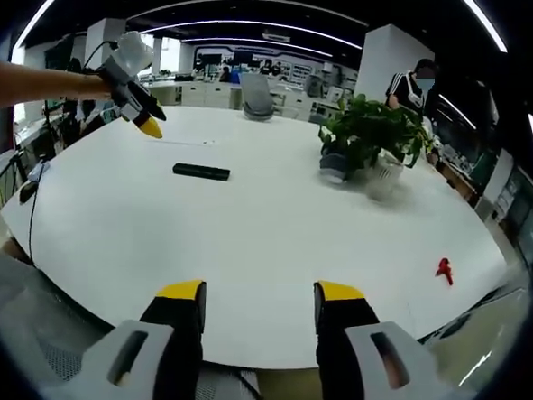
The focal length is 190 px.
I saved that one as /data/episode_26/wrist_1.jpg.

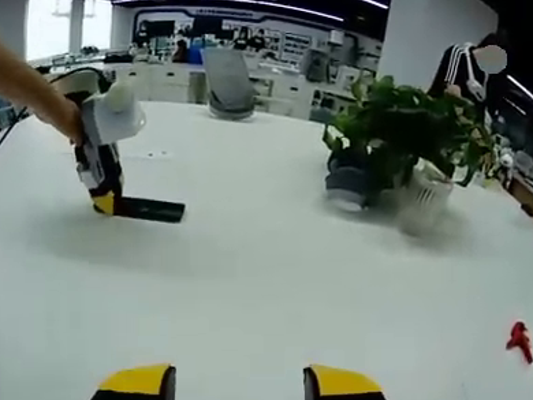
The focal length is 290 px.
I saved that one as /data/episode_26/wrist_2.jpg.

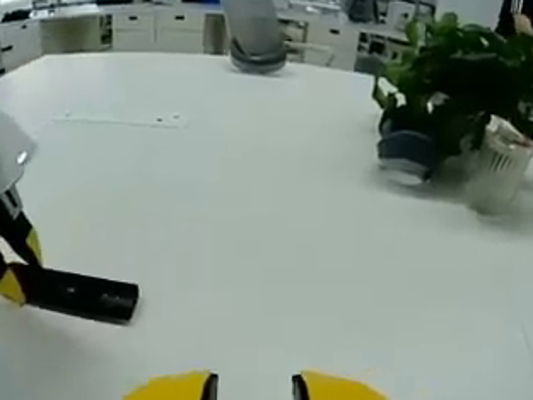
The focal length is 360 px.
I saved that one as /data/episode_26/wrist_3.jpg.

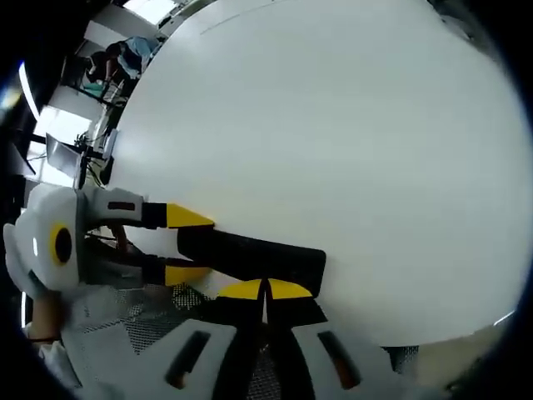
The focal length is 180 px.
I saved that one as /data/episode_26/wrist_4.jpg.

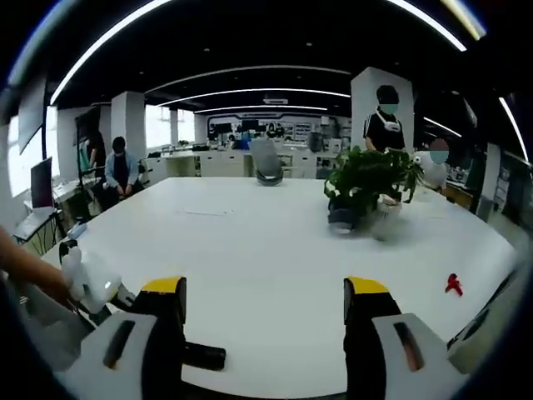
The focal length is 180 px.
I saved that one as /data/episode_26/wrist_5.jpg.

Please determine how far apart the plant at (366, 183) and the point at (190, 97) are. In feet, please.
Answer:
A string stretched from the plant at (366, 183) to the point at (190, 97) would measure 18.5 feet.
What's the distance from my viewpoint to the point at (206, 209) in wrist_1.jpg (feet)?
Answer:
The distance between the lens and the point at (206, 209) in wrist_1.jpg is 1.2 feet.
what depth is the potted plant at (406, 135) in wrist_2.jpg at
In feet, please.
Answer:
Looking through the camera, the potted plant at (406, 135) in wrist_2.jpg is about 1.7 feet away.
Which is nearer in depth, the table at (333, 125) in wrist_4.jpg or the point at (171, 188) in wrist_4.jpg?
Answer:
Of the table at (333, 125) in wrist_4.jpg and the point at (171, 188) in wrist_4.jpg, the camera is closer to the table at (333, 125) in wrist_4.jpg.
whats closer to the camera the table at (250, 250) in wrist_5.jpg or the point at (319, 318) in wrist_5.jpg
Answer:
Checking the table at (250, 250) in wrist_5.jpg against the point at (319, 318) in wrist_5.jpg, the one with less depth is the point at (319, 318) in wrist_5.jpg.
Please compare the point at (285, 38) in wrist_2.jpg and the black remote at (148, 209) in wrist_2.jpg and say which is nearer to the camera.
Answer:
Comparing the point at (285, 38) in wrist_2.jpg and the black remote at (148, 209) in wrist_2.jpg, the smaller distance from the camera belongs to the black remote at (148, 209) in wrist_2.jpg.
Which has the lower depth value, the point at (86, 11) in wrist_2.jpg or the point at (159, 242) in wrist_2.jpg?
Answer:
Of the point at (86, 11) in wrist_2.jpg and the point at (159, 242) in wrist_2.jpg, the lower depth value goes to the point at (159, 242) in wrist_2.jpg.
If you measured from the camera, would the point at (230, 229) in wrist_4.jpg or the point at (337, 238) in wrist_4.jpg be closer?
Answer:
Out of the point at (230, 229) in wrist_4.jpg and the point at (337, 238) in wrist_4.jpg, closest to the camera is the point at (337, 238) in wrist_4.jpg.
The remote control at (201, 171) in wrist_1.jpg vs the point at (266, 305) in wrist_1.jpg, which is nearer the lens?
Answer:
Measured from the camera, the closer of the remote control at (201, 171) in wrist_1.jpg and the point at (266, 305) in wrist_1.jpg is the point at (266, 305) in wrist_1.jpg.
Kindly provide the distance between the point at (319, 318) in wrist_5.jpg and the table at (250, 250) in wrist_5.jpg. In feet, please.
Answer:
From the point at (319, 318) in wrist_5.jpg to the table at (250, 250) in wrist_5.jpg it is 0.9 feet.
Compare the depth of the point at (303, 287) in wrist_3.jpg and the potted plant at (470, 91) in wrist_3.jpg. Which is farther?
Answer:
Of the point at (303, 287) in wrist_3.jpg and the potted plant at (470, 91) in wrist_3.jpg, the one farther from the camera is the potted plant at (470, 91) in wrist_3.jpg.
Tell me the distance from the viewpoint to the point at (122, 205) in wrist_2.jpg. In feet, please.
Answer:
The distance between the lens and the point at (122, 205) in wrist_2.jpg is 1.3 feet.
